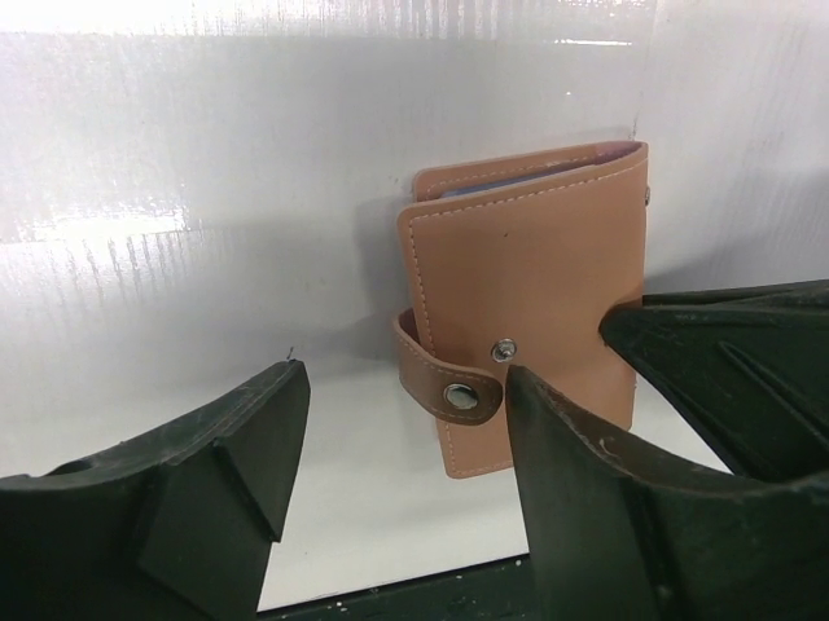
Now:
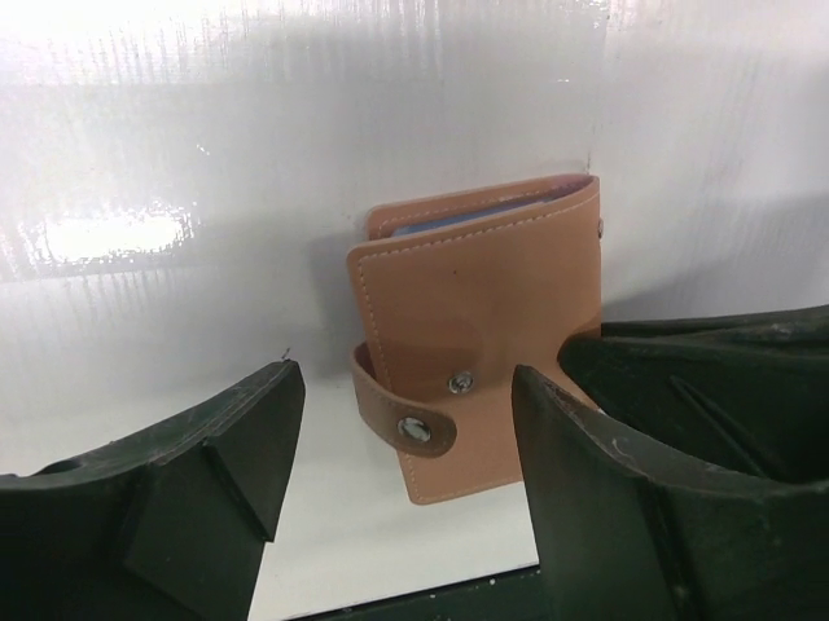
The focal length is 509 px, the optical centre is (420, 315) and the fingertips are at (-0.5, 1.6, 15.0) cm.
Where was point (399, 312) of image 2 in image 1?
[450, 275]
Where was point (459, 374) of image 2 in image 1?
[503, 342]
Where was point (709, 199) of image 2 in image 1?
[750, 172]
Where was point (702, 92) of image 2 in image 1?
[749, 60]
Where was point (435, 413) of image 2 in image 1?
[483, 377]
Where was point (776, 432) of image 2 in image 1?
out of view
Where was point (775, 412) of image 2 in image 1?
out of view
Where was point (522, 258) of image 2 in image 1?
[572, 222]
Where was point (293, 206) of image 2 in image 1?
[338, 169]
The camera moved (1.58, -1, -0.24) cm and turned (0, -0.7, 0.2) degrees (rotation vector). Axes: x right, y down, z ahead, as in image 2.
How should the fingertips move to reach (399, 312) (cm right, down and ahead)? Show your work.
In image 1: (450, 275)
Lens distortion: small
Without the rotation = (450, 275) rotated by (0, 0.7, -0.2) degrees = (456, 275)
Disparity in x = 456 − 399 = 57 px
Pixels from centre = 456 − 420 = 36 px
Depth = (focal length × move right − pixels from centre × move ahead) ÷ disparity = (509 × 1.58 − 36 × (-0.24)) ÷ 57 = (804.22 − (-8.64)) ÷ 57 = 812.86 ÷ 57 = 14.3 cm
Right of the camera = (x − centre x) × depth ÷ focal length = (399 − 420) × 14.3 ÷ 509 = -0.6 cm
Down from the camera = (y − centre y) × depth ÷ focal length = (312 − 315) × 14.3 ÷ 509 = -0.1 cm
Offset = (right, down, depth) − fingertips = (-0.6, -0.1, 14.3) − (-0.5, 1.6, 15.0) = (-0.1, -1.7, -0.7) cm
If I closed now, would that point be between the fingertips? maybe
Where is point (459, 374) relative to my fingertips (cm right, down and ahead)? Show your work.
In image 1: (503, 342)
Lens distortion: small
Without the rotation = (503, 342) rotated by (0, 0.7, -0.2) degrees = (509, 342)
Disparity in x = 509 − 459 = 50 px
Pixels from centre = 509 − 420 = 89 px
Depth = (focal length × move right − pixels from centre × move ahead) ÷ disparity = (509 × 1.58 − 89 × (-0.24)) ÷ 50 = (804.22 − (-21.36)) ÷ 50 = 825.58 ÷ 50 = 16.5 cm
Right of the camera = (x − centre x) × depth ÷ focal length = (459 − 420) × 16.5 ÷ 509 = 1.3 cm
Down from the camera = (y − centre y) × depth ÷ focal length = (374 − 315) × 16.5 ÷ 509 = 1.9 cm
Offset = (right, down, depth) − fingertips = (1.3, 1.9, 16.5) − (-0.5, 1.6, 15.0) = (1.8, 0.3, 1.5) cm
If I closed now, would that point be between the fingertips? maybe
